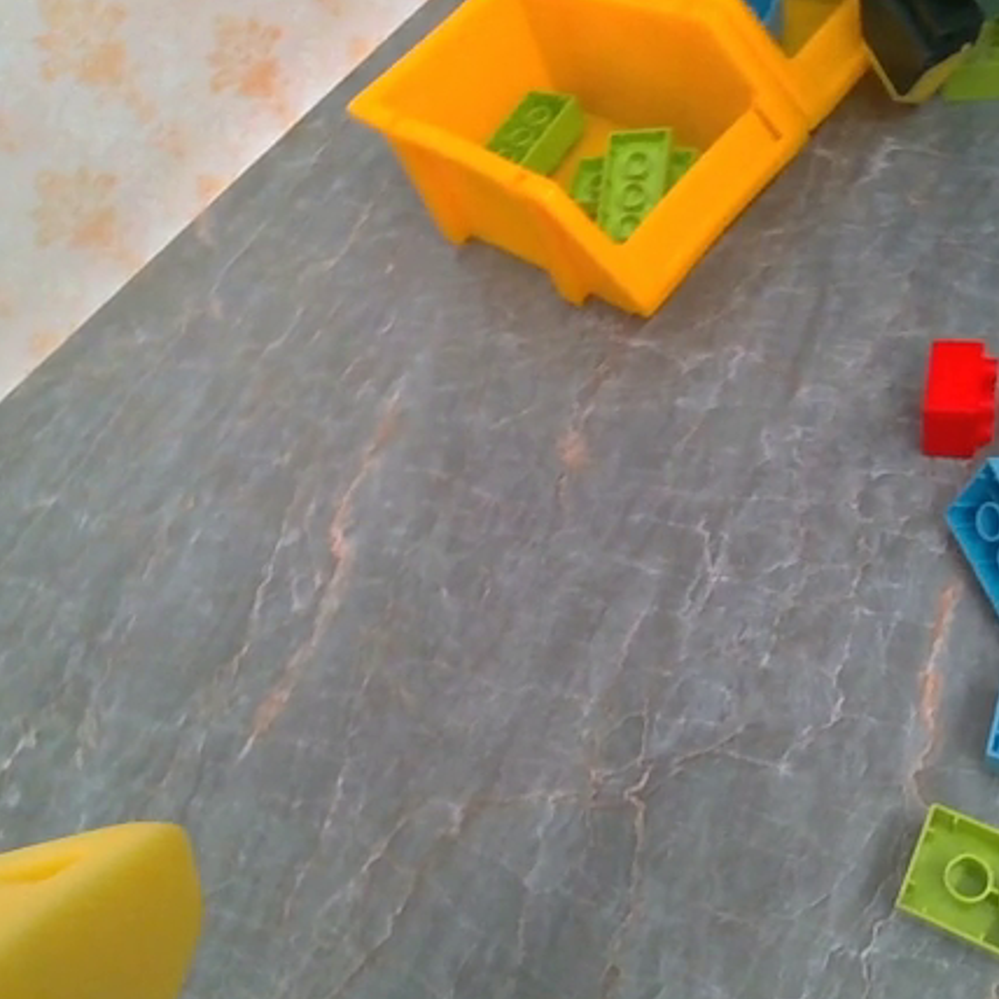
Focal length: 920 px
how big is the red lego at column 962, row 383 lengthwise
About 4.3 cm.

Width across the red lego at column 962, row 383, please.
About 2.4 cm.

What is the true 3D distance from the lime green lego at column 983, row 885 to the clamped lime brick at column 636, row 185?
About 33.4 cm.

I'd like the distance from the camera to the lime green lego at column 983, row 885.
About 26.1 cm.

